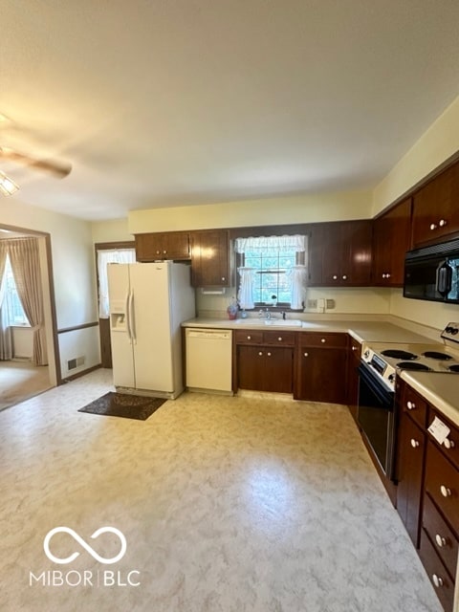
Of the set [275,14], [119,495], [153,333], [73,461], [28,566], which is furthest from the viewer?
[153,333]

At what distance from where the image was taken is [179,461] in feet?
7.52

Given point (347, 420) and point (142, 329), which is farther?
point (142, 329)

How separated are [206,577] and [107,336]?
403 centimetres

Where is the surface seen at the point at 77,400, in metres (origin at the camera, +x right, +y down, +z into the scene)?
(-1.92, 1.19, 3.48)

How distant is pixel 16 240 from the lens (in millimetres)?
4898

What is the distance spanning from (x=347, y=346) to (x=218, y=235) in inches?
83.8

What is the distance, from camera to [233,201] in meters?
3.63

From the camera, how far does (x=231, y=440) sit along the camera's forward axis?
2.59 meters

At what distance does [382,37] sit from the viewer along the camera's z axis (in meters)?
1.20

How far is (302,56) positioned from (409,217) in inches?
65.3

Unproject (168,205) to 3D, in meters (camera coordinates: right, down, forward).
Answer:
(-0.83, -1.38, 3.76)

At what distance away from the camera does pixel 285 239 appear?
143 inches

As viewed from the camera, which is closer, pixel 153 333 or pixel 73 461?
pixel 73 461

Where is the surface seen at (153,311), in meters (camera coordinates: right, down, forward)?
(-0.94, 0.07, 3.41)

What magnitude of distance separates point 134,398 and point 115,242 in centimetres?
257

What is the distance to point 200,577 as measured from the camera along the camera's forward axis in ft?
4.58

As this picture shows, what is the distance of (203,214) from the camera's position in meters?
3.77

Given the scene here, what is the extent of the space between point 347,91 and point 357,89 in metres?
0.05

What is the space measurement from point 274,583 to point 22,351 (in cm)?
580

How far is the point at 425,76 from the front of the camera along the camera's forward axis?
1.43m

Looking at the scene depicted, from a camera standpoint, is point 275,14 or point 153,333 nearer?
point 275,14

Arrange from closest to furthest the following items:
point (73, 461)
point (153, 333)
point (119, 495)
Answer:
point (119, 495)
point (73, 461)
point (153, 333)
